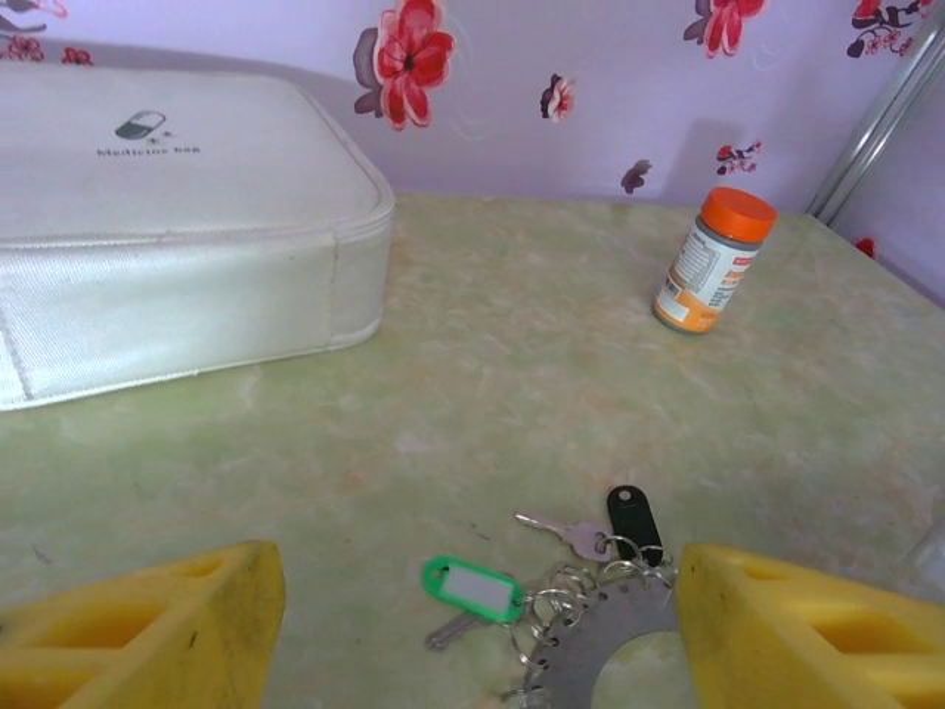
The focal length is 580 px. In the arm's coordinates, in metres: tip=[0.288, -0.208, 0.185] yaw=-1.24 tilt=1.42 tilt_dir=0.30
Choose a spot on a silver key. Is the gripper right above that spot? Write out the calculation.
Silver key: at (554, 528)
Going straight down, the gripper lands: below the image
Offset right in the image ≈ 0.078 m
Offset up in the image ≈ 0.128 m
Image right, in the arm's axes = (cos(yaw), sin(yaw)) = (cos(-1.24), sin(-1.24)) = (0.325, -0.946)
Image up, in the arm's axes = (-sin(yaw), cos(yaw)) = (0.946, 0.325)
Move = offset right × image right + offset up × image up = 0.078 × (0.325, -0.946) + 0.128 × (0.946, 0.325) = (0.146, -0.032) m
New position = tip + move = (0.288, -0.208) + (0.146, -0.032) = (0.434, -0.240) m
Length of the move = √(0.146² + (-0.032)²) = 0.149 m
Lined up (within 0.02 m)? 0.149 ≥ 0.02, so no
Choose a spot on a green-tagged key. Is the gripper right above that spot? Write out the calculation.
Green-tagged key: at (473, 588)
Going straight down, the gripper lands: below the image
Offset right in the image ≈ 0.034 m
Offset up in the image ≈ 0.088 m
Image right, in the arm's axes = (cos(yaw), sin(yaw)) = (cos(-1.24), sin(-1.24)) = (0.325, -0.946)
Image up, in the arm's axes = (-sin(yaw), cos(yaw)) = (0.946, 0.325)
Move = offset right × image right + offset up × image up = 0.034 × (0.325, -0.946) + 0.088 × (0.946, 0.325) = (0.094, -0.004) m
New position = tip + move = (0.288, -0.208) + (0.094, -0.004) = (0.382, -0.212) m
Length of the move = √(0.094² + (-0.004)²) = 0.094 m
Lined up (within 0.02 m)? 0.094 ≥ 0.02, so no
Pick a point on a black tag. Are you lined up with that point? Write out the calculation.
Black tag: at (632, 517)
Going straight down, the gripper lands: below the image
Offset right in the image ≈ 0.122 m
Offset up in the image ≈ 0.140 m
Image right, in the arm's axes = (cos(yaw), sin(yaw)) = (cos(-1.24), sin(-1.24)) = (0.325, -0.946)
Image up, in the arm's axes = (-sin(yaw), cos(yaw)) = (0.946, 0.325)
Move = offset right × image right + offset up × image up = 0.122 × (0.325, -0.946) + 0.140 × (0.946, 0.325) = (0.172, -0.070) m
New position = tip + move = (0.288, -0.208) + (0.172, -0.070) = (0.460, -0.278) m
Length of the move = √(0.172² + (-0.070)²) = 0.186 m
Lined up (within 0.02 m)? 0.186 ≥ 0.02, so no
